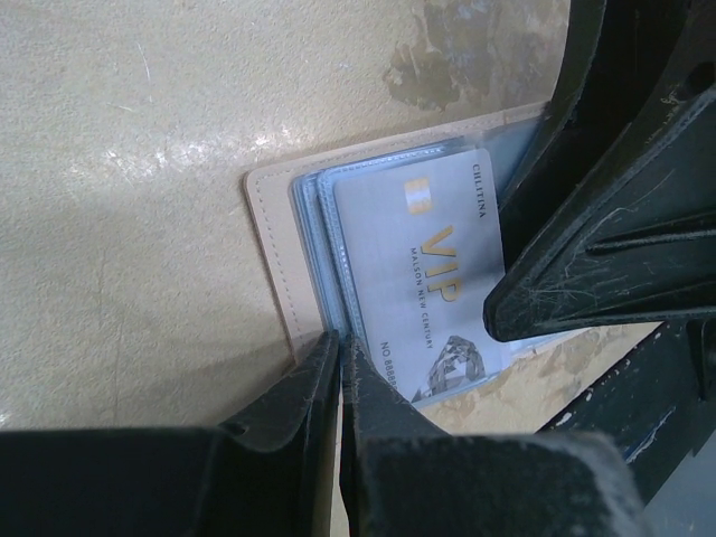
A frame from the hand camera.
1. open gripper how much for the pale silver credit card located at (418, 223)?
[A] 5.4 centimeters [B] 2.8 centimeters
A
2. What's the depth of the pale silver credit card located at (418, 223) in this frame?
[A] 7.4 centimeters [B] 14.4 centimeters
B
